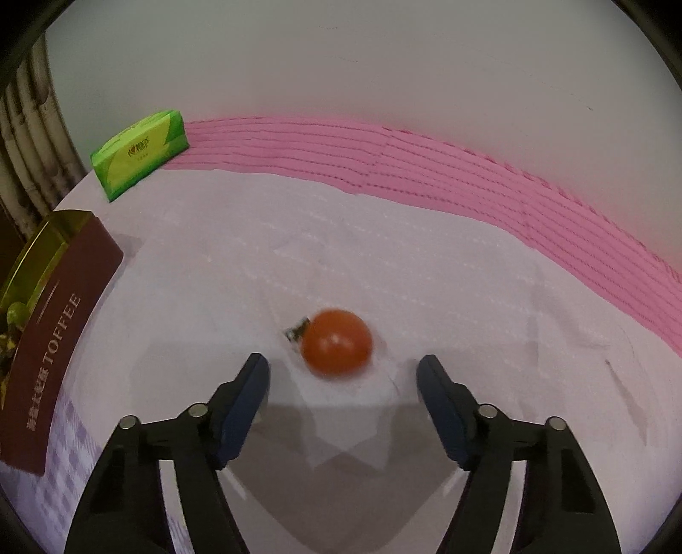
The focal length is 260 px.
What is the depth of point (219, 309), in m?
0.141
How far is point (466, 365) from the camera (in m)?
0.122
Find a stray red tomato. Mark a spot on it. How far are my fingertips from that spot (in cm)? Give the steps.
Where the fingertips would meet: at (344, 361), depth ≈ 12.9 cm
Stray red tomato: at (337, 339), depth ≈ 10.5 cm
Forward = object depth - fingertip depth = 10.5 - 12.9 = -2.4 cm
Right of the fingertips ≈ -0.3 cm
Down from the fingertips ≈ -1.6 cm
Distance = √(forward² + right² + down²) = √((-2.4)² + (-0.3)² + (-1.6)²) = 2.9 cm
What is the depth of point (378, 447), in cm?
10.1
